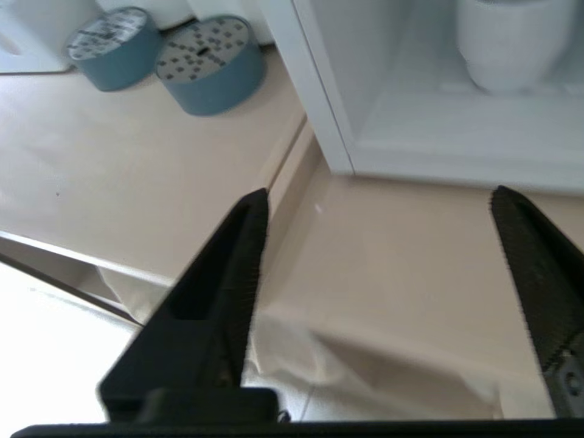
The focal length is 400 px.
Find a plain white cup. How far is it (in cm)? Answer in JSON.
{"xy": [514, 32], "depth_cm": 25.3}
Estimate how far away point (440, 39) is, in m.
0.349
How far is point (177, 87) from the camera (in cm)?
43.9
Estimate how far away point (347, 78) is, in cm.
27.8
